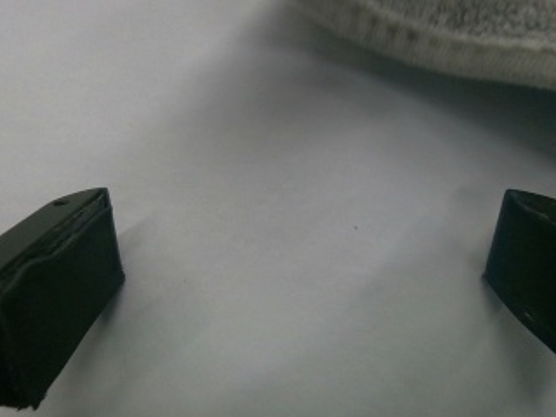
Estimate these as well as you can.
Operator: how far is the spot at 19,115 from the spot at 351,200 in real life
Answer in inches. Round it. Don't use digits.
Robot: Four inches
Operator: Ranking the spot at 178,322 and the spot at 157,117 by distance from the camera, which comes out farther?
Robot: The spot at 157,117
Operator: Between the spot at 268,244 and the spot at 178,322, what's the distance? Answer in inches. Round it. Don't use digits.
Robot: One inch
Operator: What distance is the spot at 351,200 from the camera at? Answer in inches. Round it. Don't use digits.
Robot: Four inches
